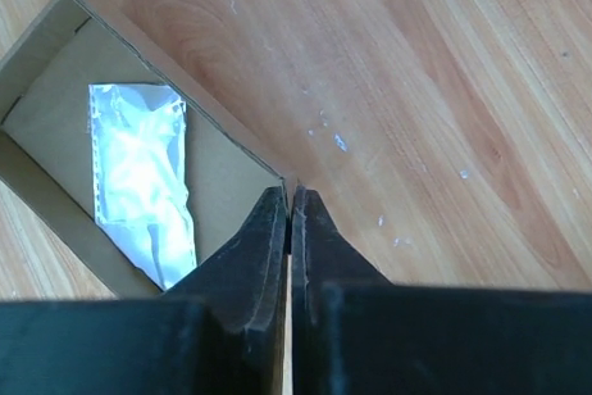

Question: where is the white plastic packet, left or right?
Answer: left

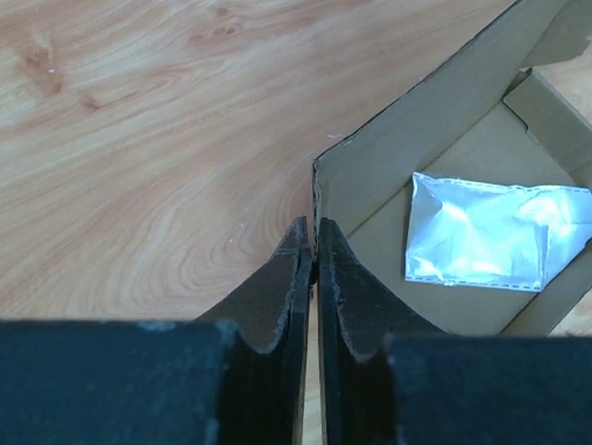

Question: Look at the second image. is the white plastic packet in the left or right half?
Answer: right

